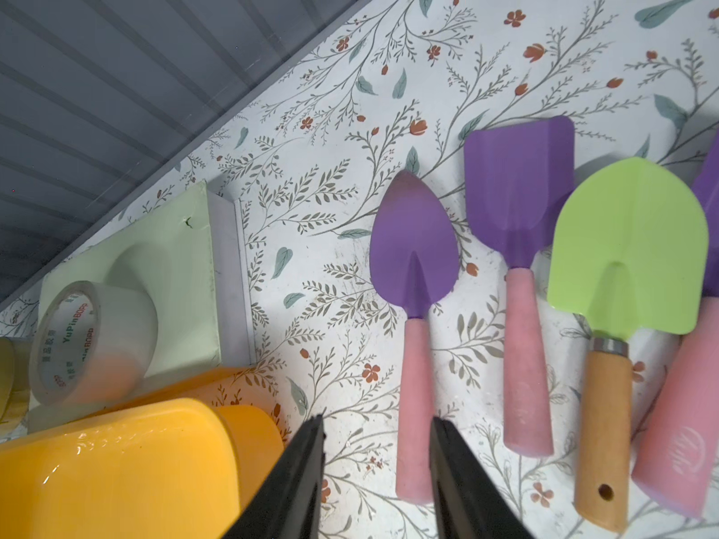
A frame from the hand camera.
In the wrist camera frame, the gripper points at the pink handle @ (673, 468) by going down.
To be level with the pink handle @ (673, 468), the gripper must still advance 26 millimeters.
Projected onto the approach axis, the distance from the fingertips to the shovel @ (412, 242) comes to 162 millimeters.
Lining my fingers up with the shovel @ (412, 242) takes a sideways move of 24 millimeters right.
